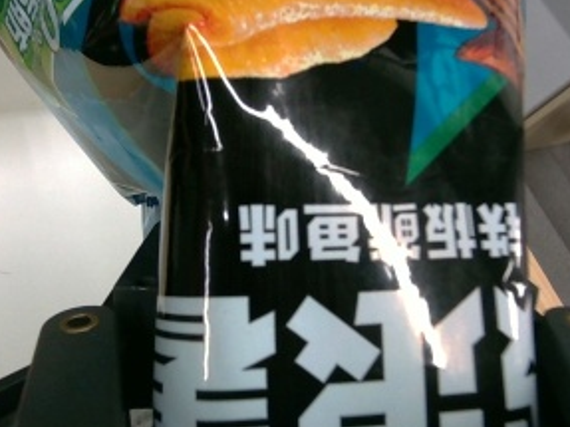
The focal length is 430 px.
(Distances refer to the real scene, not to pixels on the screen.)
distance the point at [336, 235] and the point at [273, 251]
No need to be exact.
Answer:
Around 1 centimetre
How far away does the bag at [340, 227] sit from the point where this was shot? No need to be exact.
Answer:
Around 6 centimetres
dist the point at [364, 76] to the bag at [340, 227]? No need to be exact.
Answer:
Around 2 centimetres
